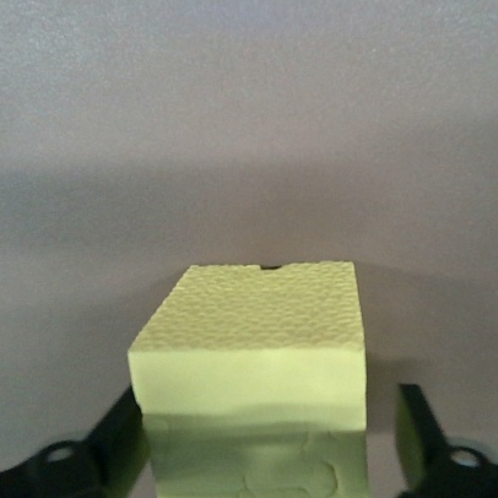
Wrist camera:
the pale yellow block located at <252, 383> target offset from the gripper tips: left 0.00 metres, up 0.03 metres and back 0.05 metres
